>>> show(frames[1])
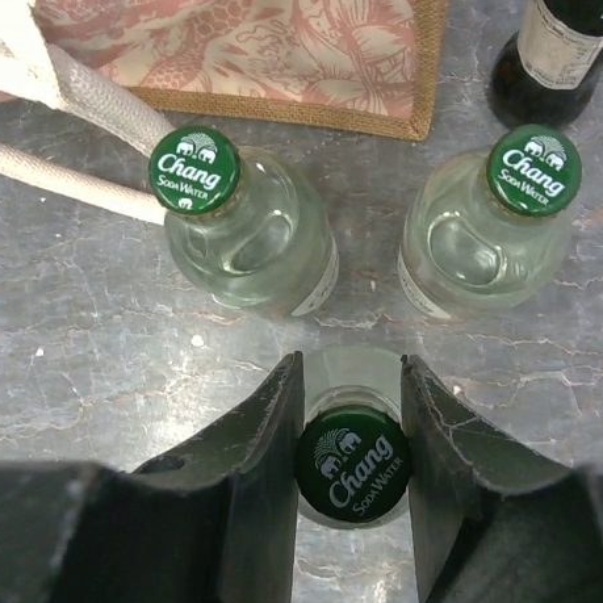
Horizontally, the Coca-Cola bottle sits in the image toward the right.
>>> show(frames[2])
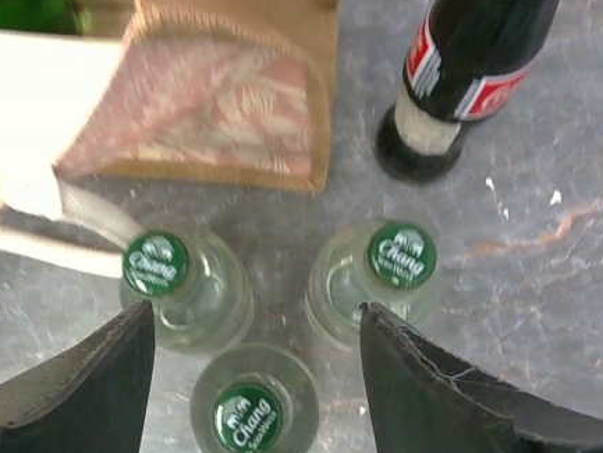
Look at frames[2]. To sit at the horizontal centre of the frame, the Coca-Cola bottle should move left.
